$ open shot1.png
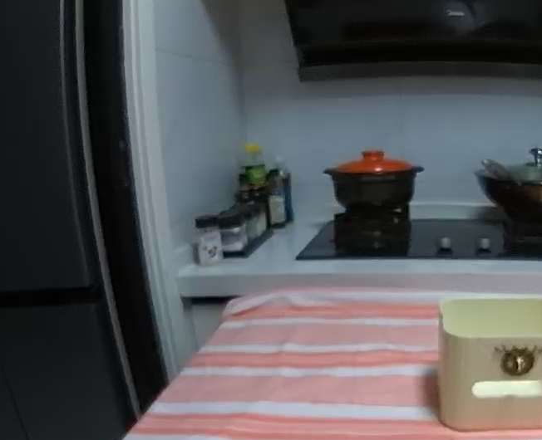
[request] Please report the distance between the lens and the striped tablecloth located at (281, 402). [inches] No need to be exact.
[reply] 26 inches
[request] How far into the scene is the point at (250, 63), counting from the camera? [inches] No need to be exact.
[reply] 62 inches
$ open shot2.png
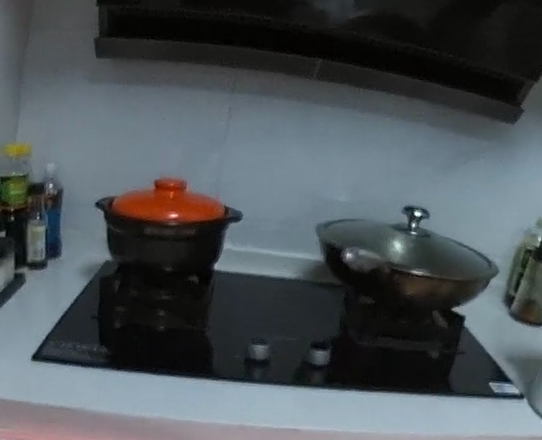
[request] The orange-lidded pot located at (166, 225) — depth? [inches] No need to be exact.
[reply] 30 inches
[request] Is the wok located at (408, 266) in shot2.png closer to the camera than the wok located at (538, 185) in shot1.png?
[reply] yes
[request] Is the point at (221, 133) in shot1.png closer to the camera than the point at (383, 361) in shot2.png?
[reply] no
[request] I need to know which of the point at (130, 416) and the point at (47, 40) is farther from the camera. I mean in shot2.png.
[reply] the point at (47, 40)
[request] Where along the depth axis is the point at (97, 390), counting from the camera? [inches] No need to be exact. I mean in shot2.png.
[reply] 24 inches
